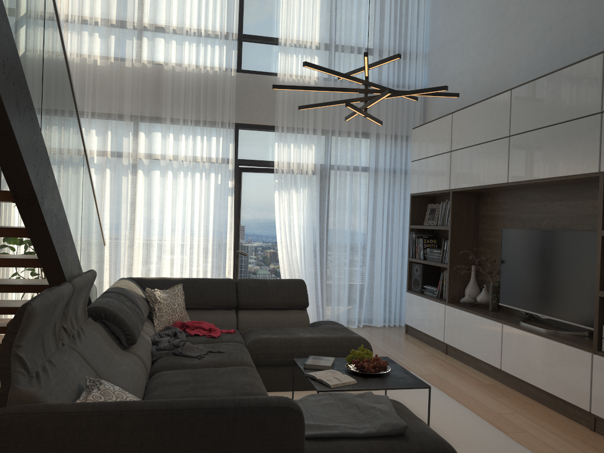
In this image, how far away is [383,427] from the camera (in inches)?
85.5

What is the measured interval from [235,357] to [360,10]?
16.2ft

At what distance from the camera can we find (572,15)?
13.7ft

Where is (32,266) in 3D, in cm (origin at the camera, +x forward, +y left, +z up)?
(287, 148, -22)

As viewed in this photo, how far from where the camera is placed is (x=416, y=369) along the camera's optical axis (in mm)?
4753

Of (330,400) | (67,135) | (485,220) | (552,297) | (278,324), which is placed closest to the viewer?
(330,400)

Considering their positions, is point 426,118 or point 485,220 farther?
point 426,118

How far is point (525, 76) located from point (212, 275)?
3911 millimetres

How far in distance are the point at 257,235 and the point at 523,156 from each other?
3.52 metres

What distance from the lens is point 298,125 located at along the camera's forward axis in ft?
20.9

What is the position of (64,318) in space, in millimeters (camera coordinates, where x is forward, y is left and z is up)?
(2439, 1107, -430)

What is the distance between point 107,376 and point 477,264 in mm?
3643

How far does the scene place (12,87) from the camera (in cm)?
195

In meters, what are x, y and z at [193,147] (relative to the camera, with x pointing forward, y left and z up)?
(6.11, 1.27, 0.93)

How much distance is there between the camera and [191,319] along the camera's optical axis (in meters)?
4.44

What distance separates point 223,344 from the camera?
3.69 meters

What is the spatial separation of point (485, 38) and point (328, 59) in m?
1.86

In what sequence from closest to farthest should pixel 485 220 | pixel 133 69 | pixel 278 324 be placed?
1. pixel 278 324
2. pixel 485 220
3. pixel 133 69

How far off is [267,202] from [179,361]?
3686 millimetres

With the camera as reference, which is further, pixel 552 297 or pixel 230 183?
pixel 230 183

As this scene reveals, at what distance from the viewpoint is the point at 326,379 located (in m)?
3.11

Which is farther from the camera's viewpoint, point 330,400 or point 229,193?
point 229,193

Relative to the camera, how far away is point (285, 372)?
3949 mm
